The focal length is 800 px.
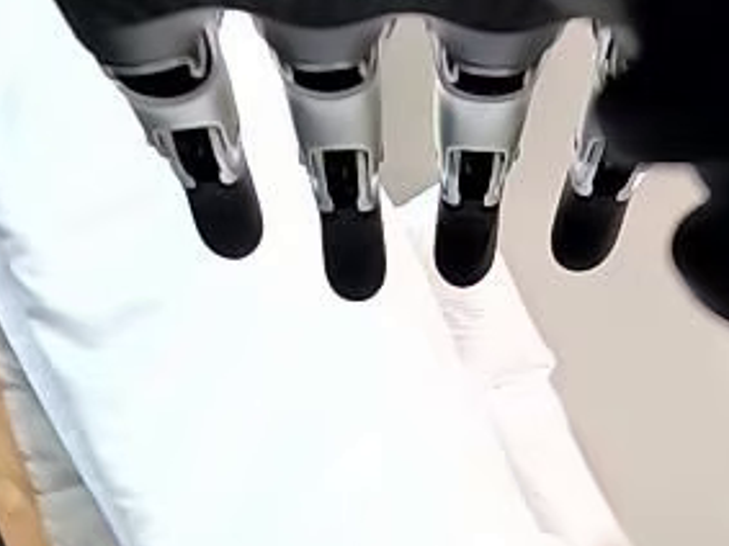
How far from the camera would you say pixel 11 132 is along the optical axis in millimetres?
567

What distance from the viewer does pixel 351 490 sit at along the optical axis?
0.560m

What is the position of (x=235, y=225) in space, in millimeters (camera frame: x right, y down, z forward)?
(-26, -9, 171)

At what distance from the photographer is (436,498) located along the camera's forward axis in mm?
601

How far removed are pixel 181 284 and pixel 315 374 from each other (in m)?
0.113

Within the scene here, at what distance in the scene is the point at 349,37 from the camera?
0.397 ft

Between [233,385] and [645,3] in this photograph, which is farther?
[233,385]

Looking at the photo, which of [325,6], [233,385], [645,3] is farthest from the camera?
[233,385]

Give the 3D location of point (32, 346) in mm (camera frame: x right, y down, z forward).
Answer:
(-228, 52, 565)

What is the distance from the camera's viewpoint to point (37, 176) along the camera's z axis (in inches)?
22.19

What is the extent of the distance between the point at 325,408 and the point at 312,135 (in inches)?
17.41

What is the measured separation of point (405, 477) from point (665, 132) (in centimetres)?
55.6

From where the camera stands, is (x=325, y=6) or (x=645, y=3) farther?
(x=325, y=6)

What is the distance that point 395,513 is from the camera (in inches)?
22.40

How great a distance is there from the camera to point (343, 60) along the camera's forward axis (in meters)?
0.132

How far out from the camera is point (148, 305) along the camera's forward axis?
56.0 centimetres

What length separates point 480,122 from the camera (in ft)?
0.524

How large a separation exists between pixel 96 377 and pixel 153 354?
0.130 ft

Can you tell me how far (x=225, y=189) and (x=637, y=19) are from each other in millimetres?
111

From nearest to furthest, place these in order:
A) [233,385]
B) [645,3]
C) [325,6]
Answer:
[645,3]
[325,6]
[233,385]

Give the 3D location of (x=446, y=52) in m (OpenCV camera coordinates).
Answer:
(0.014, -0.036, 0.145)

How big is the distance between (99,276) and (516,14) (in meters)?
0.505
